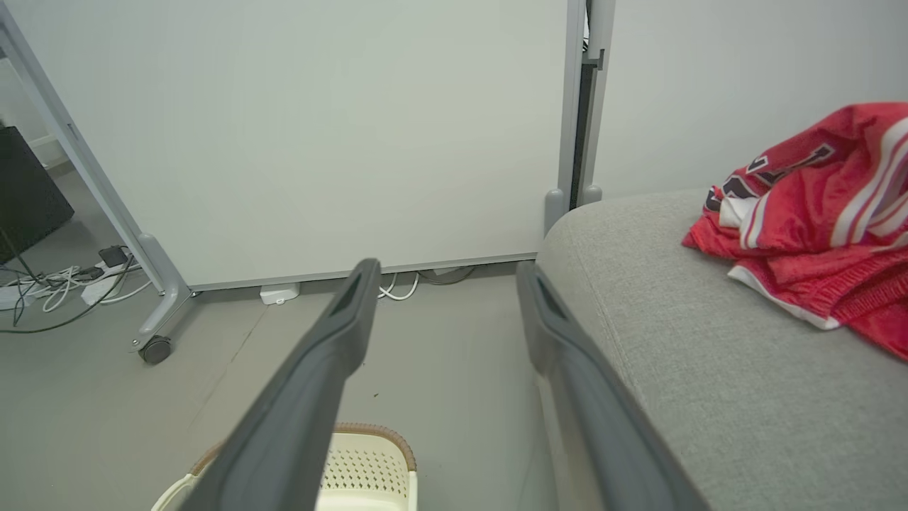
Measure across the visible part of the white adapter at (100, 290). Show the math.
Physical size ≈ 12.6 cm
Edge pixels: (81, 297), (122, 282)
Apparent size = √((122 − 81)² + (297 − 282)²) = 44 px
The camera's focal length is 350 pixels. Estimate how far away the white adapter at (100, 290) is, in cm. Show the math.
Depth = focal length × physical size ÷ apparent size = 350 × 12.6 ÷ 44 = 100.2 cm
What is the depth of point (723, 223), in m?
0.311
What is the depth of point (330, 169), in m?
0.711
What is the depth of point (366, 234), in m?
0.803
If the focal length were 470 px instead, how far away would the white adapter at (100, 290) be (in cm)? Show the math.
Depth = focal length × physical size ÷ apparent size = 470 × 12.6 ÷ 44 = 134.6 cm
